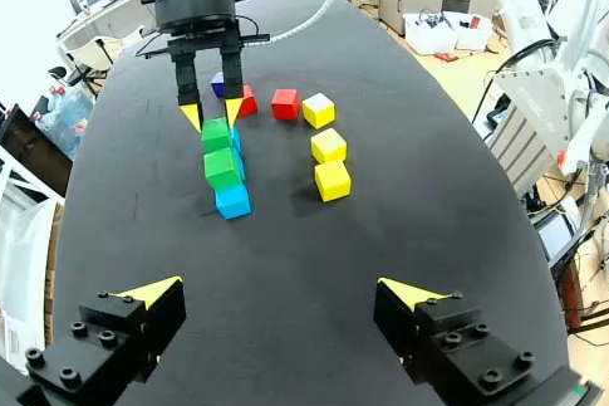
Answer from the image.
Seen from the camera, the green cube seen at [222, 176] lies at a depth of 0.262 meters.
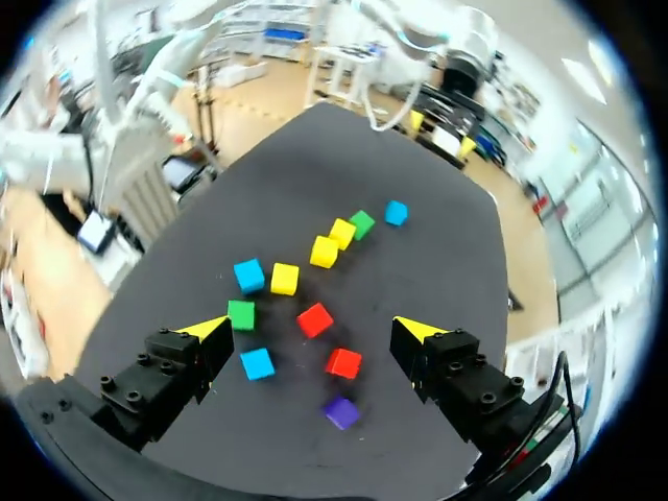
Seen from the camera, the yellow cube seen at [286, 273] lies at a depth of 0.264 meters.
